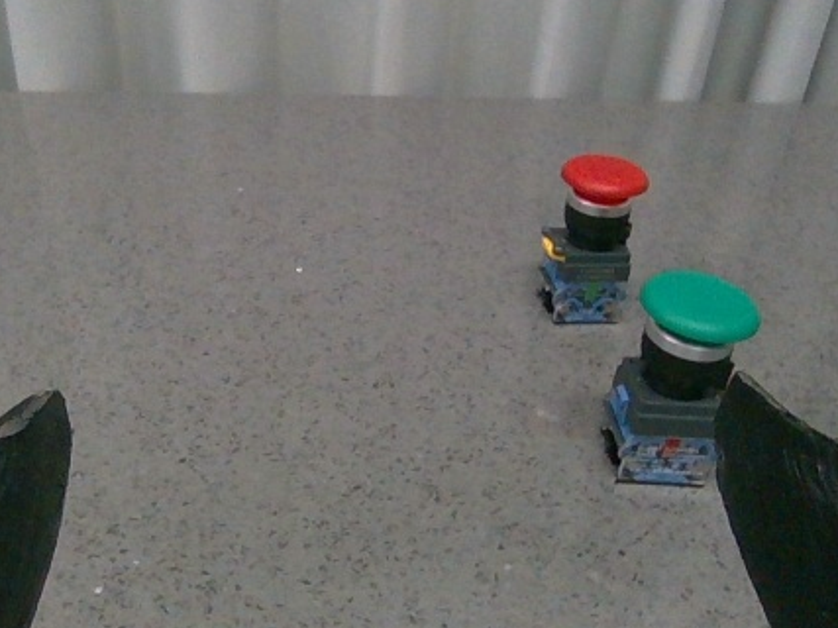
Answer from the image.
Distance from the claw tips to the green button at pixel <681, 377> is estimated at 20.7 centimetres.
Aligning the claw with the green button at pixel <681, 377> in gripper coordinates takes 12.0 centimetres right and 10.4 centimetres down.
